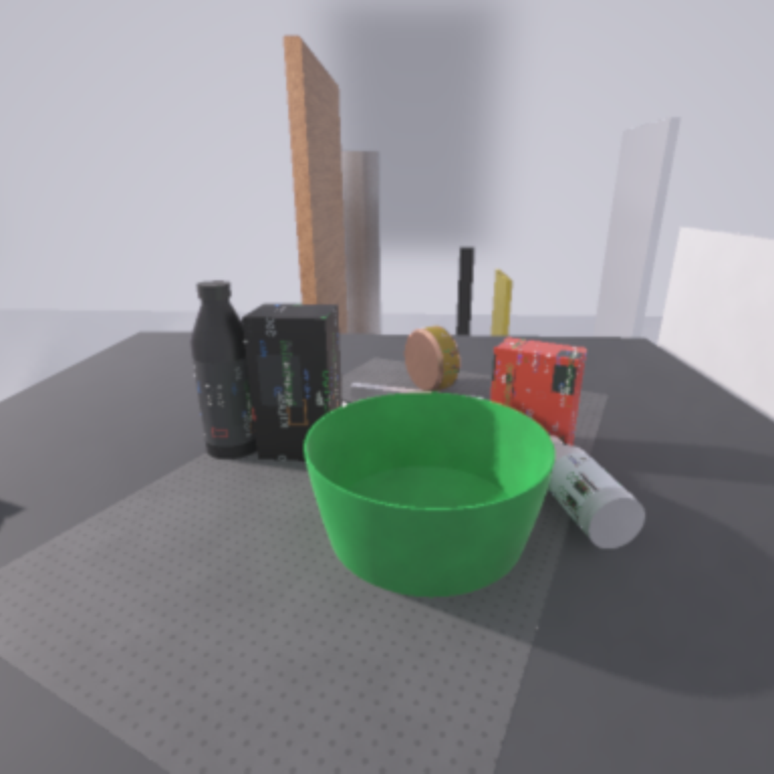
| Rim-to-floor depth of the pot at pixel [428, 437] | 3 inches |
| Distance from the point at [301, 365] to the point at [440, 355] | 8 inches |
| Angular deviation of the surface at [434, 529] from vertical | 8 deg |
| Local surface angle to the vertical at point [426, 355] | 1 deg |
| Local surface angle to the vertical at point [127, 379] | 90 deg |
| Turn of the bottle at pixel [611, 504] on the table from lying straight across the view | 81 deg |
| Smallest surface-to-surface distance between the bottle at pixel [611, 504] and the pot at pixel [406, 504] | 1 inch |
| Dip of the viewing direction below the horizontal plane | 21 deg |
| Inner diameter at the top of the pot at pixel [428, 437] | 7 inches |
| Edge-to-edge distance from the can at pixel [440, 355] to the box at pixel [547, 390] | 4 inches |
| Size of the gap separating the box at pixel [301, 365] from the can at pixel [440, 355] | 6 inches |
